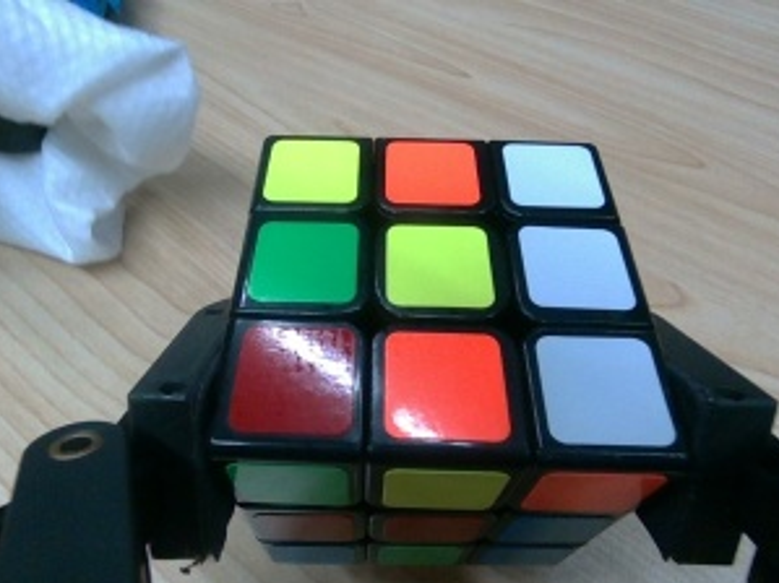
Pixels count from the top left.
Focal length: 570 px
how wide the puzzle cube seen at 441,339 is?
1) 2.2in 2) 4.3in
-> 1
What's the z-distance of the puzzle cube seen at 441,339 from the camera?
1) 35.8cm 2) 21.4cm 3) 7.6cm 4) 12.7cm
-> 3
